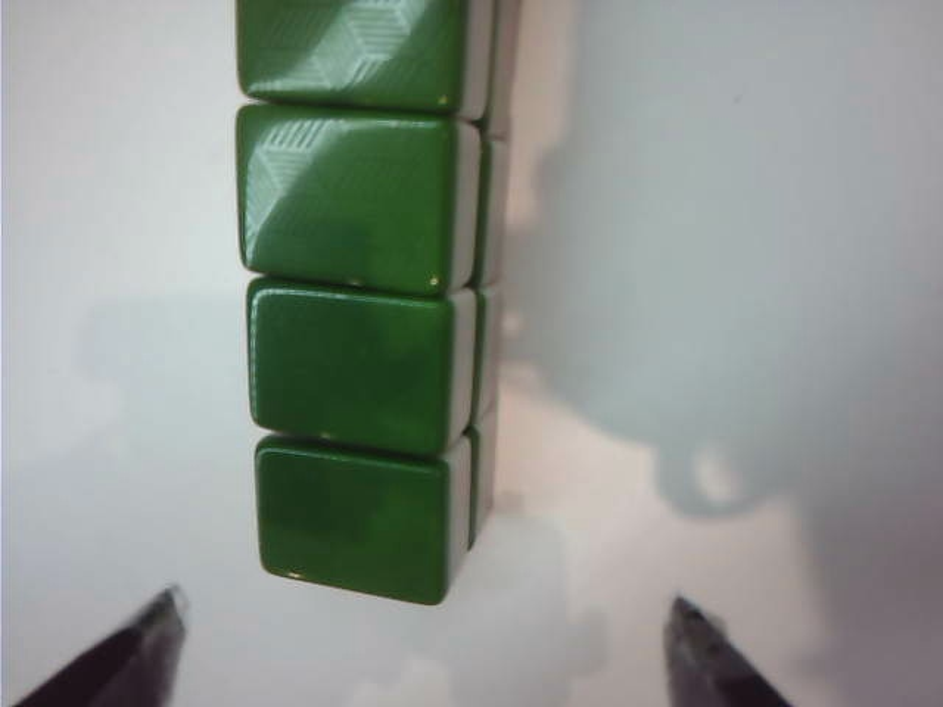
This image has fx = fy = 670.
Question: In a straight line, how far is the tile at x=358, y=199 from the fingertips (cm)? A rough figure will do. Answer in JSON.
Answer: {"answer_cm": 7}

